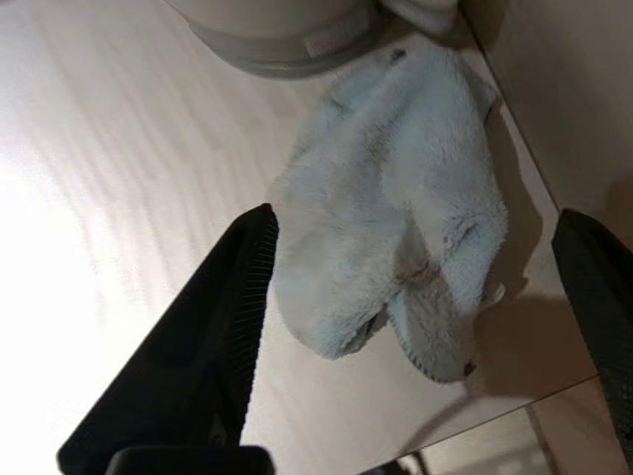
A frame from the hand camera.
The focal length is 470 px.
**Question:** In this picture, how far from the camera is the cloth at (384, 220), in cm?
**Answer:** 22.7 centimetres or so.

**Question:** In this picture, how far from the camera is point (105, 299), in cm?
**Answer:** 31.5 centimetres or so.

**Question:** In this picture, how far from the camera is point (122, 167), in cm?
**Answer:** 32.2 centimetres or so.

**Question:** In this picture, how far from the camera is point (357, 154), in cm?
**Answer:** 21.9 centimetres or so.

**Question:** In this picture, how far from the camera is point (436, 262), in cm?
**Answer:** 20.6 centimetres or so.

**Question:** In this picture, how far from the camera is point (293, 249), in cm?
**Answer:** 26.1 centimetres or so.

